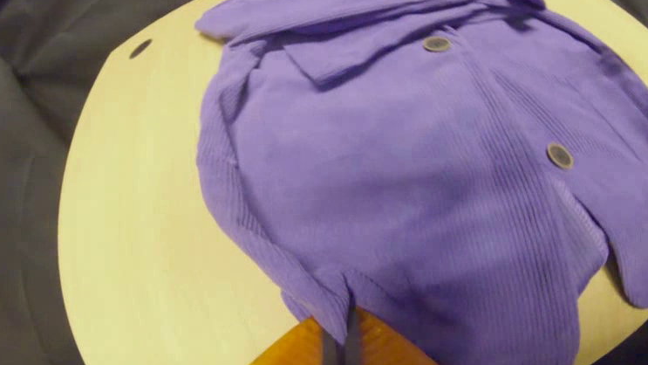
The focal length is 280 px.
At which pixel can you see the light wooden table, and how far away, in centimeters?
[142, 254], 19.2 centimeters

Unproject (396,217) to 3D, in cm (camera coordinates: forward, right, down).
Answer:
(13.7, 3.7, 2.0)

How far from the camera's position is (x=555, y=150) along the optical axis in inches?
4.97

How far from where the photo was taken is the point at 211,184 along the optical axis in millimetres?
152

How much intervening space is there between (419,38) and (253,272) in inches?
9.14

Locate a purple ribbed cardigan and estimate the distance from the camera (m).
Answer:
(429, 167), 0.140 m

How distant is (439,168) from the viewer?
5.41 inches

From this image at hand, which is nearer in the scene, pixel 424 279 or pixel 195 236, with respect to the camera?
pixel 424 279

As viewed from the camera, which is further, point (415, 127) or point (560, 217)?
point (415, 127)

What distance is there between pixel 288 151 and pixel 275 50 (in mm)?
127

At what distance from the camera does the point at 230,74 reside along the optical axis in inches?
7.99

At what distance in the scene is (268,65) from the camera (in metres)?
0.21

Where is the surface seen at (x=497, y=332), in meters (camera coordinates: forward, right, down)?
(0.095, 0.082, 0.080)

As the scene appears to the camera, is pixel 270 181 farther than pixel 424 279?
Yes

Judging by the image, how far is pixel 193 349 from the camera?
0.15m

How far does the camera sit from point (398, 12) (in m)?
0.19

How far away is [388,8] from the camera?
18.9 cm

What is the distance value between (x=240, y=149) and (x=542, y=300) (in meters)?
0.20

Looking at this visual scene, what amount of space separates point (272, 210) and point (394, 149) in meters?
0.08
